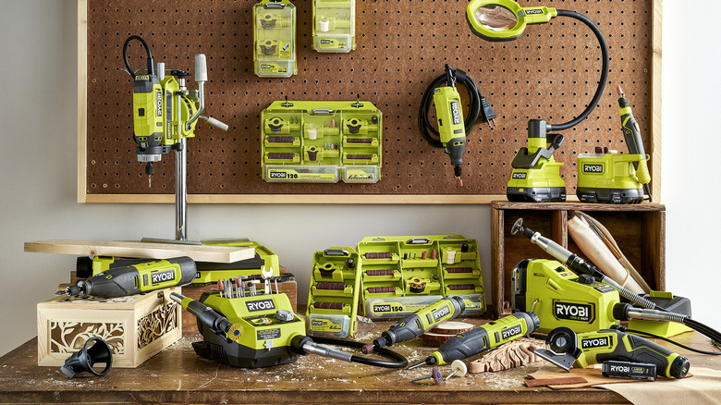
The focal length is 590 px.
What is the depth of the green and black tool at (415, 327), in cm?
130.2
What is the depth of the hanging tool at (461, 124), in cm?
166.0
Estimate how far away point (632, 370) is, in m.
1.086
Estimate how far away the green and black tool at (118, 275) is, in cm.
125.2
